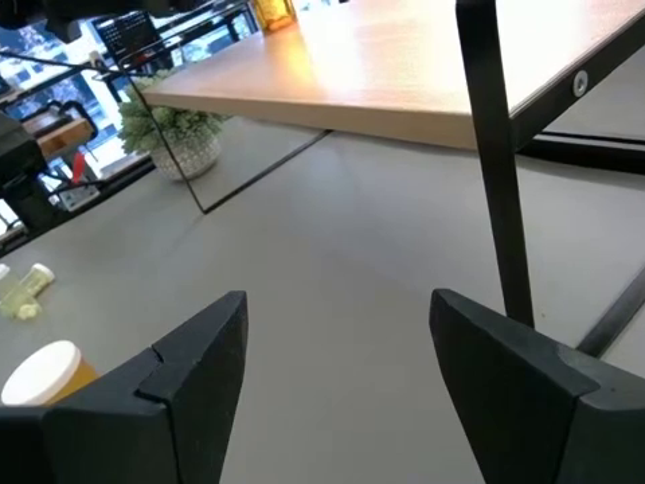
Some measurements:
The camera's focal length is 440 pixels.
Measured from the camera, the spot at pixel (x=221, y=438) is 8 centimetres away.
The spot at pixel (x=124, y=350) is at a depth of 35 centimetres.
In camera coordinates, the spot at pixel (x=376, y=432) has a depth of 22 centimetres.
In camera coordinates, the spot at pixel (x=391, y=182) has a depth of 42 centimetres.
